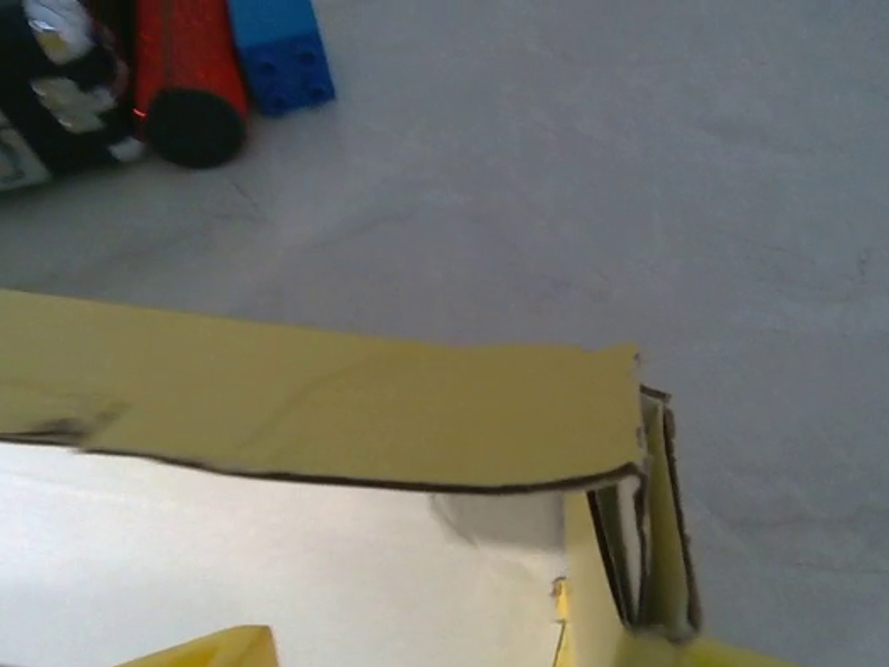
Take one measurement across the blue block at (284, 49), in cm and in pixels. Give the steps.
Physical size ≈ 3.1 cm
Opposite edges: (241, 61), (321, 40)
Size in pixels = sqrt((321 - 241)^2 + (61 - 40)^2) = 83 px
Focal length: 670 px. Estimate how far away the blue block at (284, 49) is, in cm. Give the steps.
Distance from the camera = focal length * physical size / size in pixels = 670 * 3.1 / 83 = 25.0 cm
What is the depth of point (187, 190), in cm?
26.0
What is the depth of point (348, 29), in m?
0.293
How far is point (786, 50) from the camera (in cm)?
26.9
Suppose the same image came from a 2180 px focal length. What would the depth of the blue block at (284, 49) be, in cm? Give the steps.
Distance from the camera = focal length * physical size / size in pixels = 2180 * 3.1 / 83 = 81.4 cm
